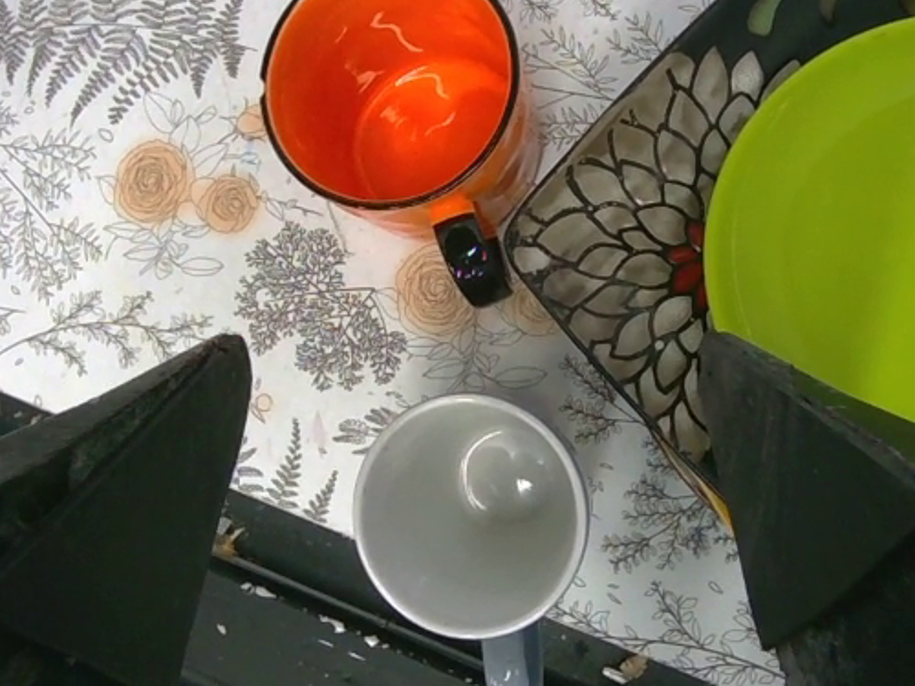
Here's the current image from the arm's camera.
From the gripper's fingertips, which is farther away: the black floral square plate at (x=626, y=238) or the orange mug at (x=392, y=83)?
orange mug
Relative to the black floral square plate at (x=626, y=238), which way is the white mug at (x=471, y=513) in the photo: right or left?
left
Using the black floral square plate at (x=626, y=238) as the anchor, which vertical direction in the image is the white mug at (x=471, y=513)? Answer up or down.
down
